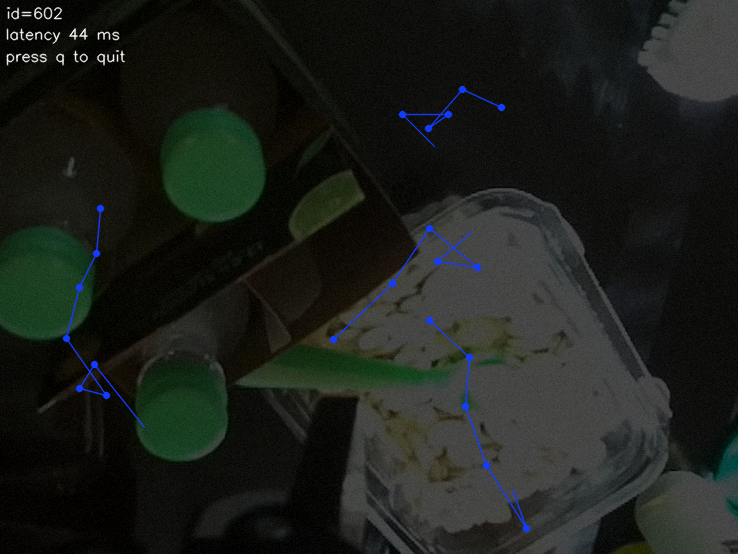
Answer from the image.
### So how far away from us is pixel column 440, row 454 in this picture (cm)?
45.6 cm.

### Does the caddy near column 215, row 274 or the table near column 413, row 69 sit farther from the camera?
The table.

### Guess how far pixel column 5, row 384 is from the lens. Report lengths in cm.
44.0 cm.

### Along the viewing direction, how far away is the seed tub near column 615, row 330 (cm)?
41.5 cm.

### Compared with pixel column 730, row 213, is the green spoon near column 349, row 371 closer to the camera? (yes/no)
Yes.

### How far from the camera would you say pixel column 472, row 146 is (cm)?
43.4 cm.

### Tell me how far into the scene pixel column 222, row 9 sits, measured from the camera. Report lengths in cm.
29.8 cm.

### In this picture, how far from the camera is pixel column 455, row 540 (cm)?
47.6 cm.

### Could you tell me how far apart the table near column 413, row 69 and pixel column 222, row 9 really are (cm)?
13.1 cm.

